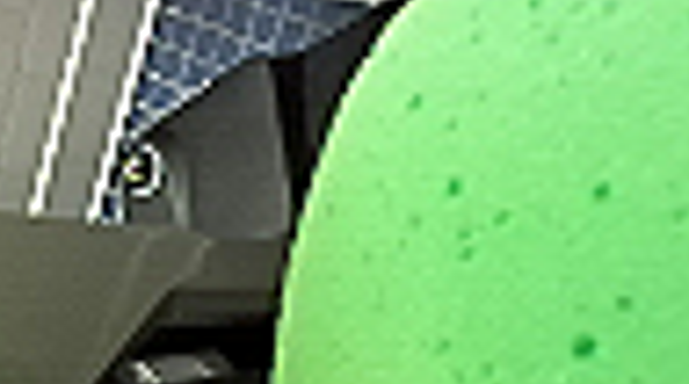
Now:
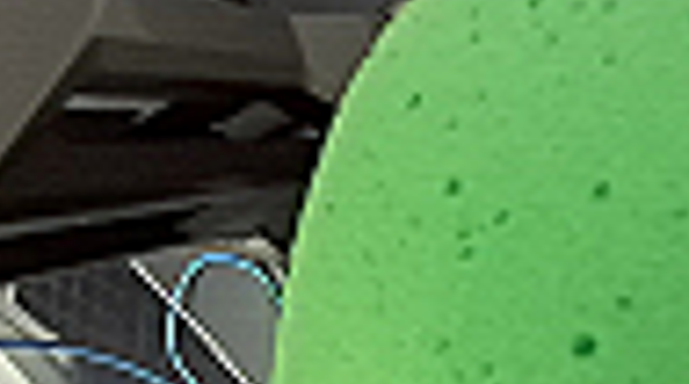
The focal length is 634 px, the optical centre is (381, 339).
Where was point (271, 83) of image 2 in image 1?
hidden
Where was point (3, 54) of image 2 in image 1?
[88, 325]
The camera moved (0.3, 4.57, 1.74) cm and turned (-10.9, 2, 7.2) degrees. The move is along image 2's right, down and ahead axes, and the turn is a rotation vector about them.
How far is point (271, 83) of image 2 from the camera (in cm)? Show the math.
In image 1: hidden, so can't triangulate
Estimated depth ≈ 27.7 cm
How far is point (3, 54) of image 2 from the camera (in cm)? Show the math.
In image 1: (88, 325)
Lens distortion: small
Corrected for the turn = (88, 325) rotated by (10.9, -2, -7.2) degrees = (48, 241)
Disparity in y = 241 − 54 = 187 px
Pixels from centre = 241 − 339 = -98 px
Depth = (focal length × move down − pixels from centre × move ahead) / disparity = (634 × 4.57 − (-98) × 1.74) / 187 = (2897.38 − (-170.52)) / 187 = 3067.9 / 187 = 16.4 cm
